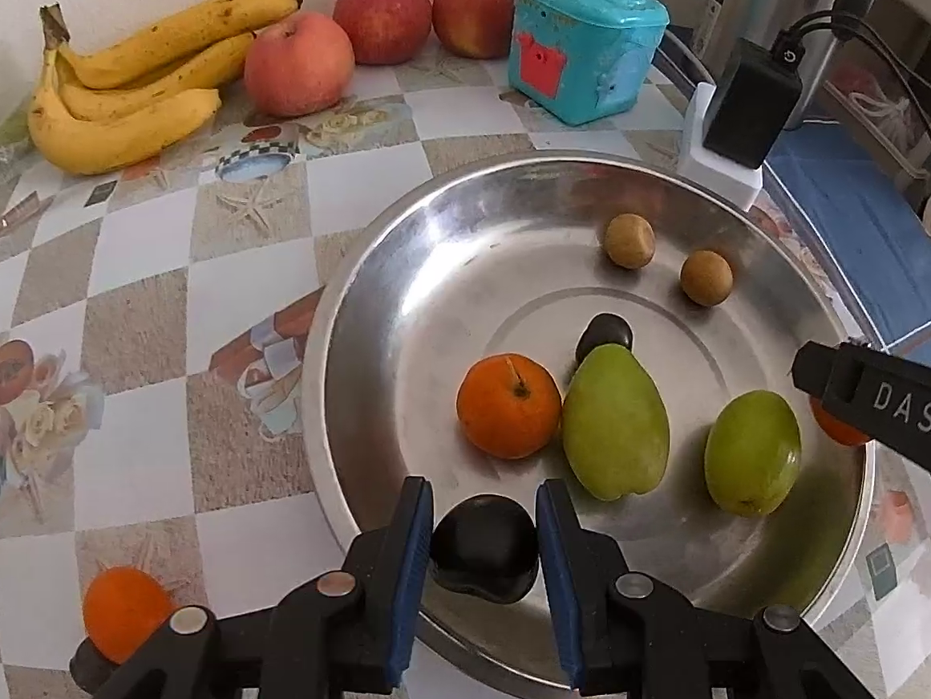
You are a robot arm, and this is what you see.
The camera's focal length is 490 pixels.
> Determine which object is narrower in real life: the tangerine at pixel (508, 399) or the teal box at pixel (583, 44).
the tangerine
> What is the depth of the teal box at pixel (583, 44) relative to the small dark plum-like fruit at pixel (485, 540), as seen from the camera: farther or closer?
farther
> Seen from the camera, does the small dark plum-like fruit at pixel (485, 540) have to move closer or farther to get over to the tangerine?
farther
